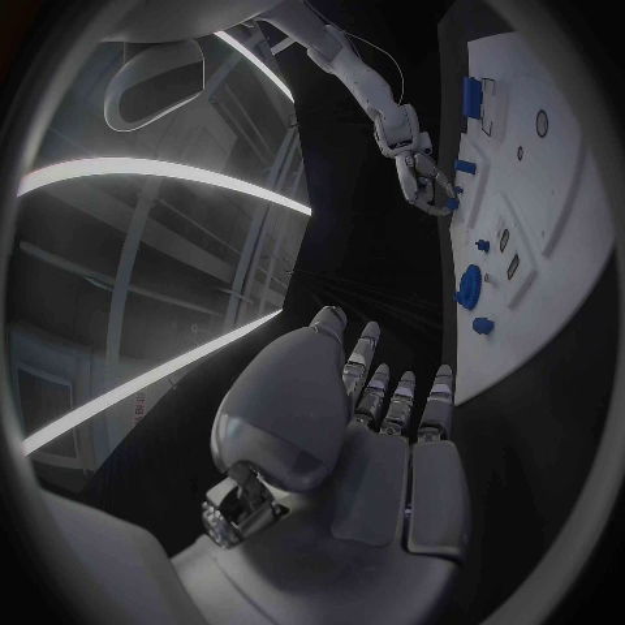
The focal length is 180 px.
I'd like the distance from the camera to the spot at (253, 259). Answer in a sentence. It's roughly 2.57 metres from the lens.
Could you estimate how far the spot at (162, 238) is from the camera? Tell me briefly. Around 1.51 metres.
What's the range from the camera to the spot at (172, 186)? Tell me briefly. 1.49 metres from the camera.
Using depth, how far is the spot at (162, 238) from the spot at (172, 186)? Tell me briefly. About 0.52 metres apart.
